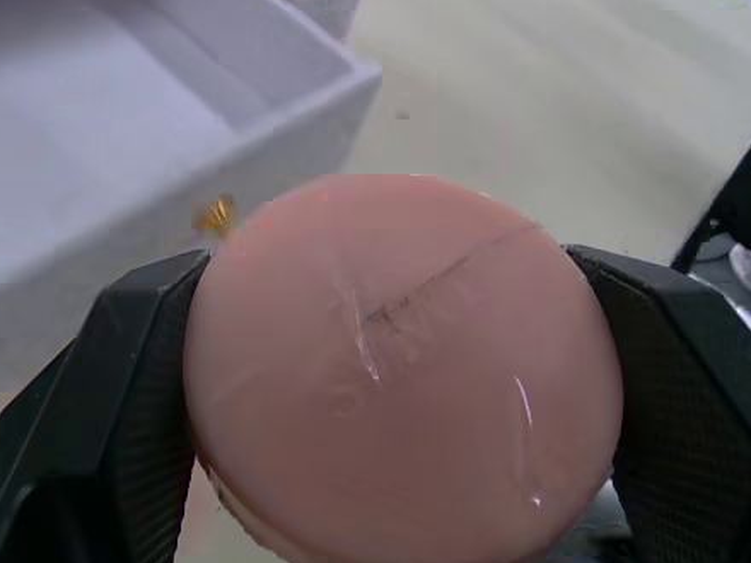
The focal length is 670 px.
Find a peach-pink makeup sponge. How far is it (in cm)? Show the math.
Pixel: (401, 371)
Endpoints: (186, 386), (620, 386)
Apparent size = 620 − 186 = 434 px
Real size ≈ 4.9 cm
Depth = focal length × real size ÷ apparent size = 670 × 4.9 ÷ 434 = 7.6 cm
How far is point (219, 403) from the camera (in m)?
0.071
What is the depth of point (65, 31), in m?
0.237
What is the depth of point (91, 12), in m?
0.246
